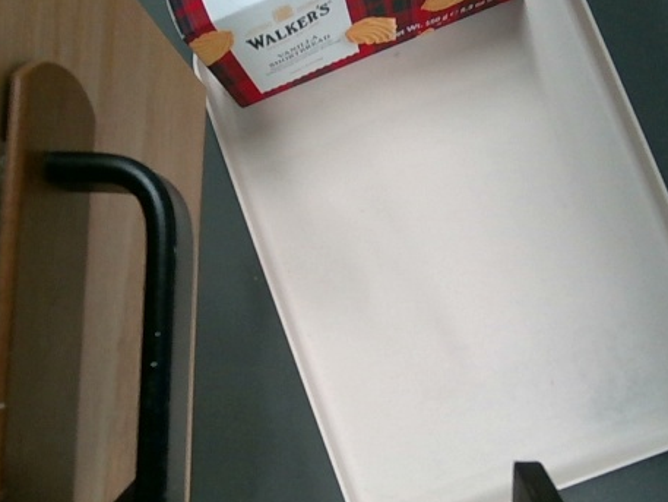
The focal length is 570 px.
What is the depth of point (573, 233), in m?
0.378
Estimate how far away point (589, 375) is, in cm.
37.2
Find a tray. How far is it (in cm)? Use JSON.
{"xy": [494, 303], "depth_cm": 37.9}
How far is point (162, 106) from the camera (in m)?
0.221
